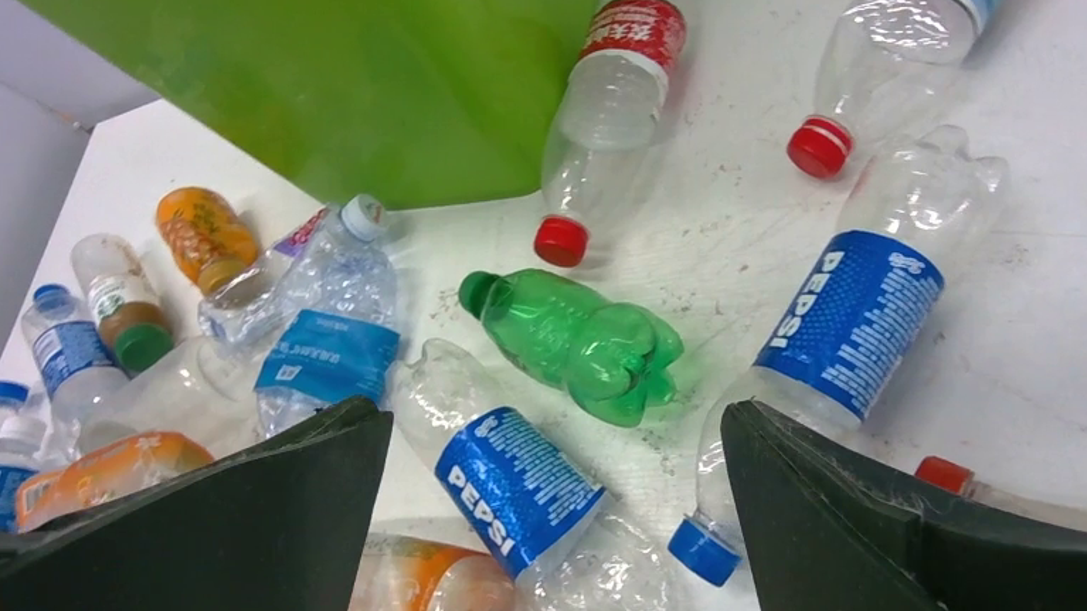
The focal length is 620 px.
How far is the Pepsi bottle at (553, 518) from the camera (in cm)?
30.3
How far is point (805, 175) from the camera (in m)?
0.365
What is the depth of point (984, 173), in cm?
29.4
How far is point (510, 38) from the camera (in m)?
0.364
